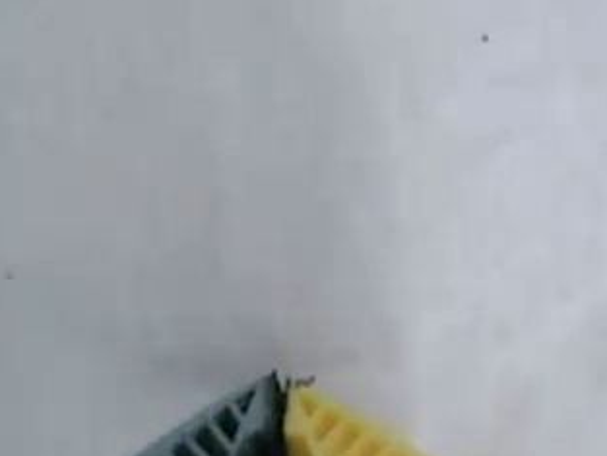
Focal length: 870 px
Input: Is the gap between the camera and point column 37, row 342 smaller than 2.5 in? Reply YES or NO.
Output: NO
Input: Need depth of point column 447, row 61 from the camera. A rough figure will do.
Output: 12 cm
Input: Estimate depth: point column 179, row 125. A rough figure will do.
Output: 12 cm
